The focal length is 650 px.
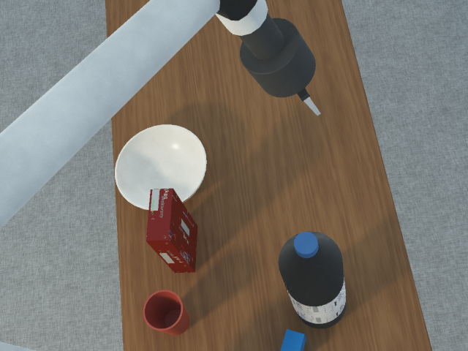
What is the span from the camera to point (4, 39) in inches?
106.15

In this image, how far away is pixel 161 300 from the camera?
1095 millimetres

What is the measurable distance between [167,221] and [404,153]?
1.33m

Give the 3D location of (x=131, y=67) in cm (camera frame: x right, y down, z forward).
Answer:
(-8.4, -8.8, 53.3)

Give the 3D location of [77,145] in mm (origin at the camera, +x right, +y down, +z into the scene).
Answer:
(-120, -23, 502)

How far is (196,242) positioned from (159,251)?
0.435ft

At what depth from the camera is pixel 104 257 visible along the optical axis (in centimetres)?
220.2

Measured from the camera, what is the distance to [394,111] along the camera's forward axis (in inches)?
88.19

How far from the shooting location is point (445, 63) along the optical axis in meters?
2.28

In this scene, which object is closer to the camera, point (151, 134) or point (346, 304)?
point (346, 304)

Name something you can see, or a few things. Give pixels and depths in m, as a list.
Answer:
- bottle (314, 278): 0.863 m
- box (172, 230): 1.029 m

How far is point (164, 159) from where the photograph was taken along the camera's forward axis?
1271mm

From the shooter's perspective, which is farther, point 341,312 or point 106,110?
point 341,312

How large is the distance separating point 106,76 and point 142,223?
73.2cm

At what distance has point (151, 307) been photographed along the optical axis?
1.08m

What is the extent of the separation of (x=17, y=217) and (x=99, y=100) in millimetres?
1948

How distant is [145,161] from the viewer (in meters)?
1.27
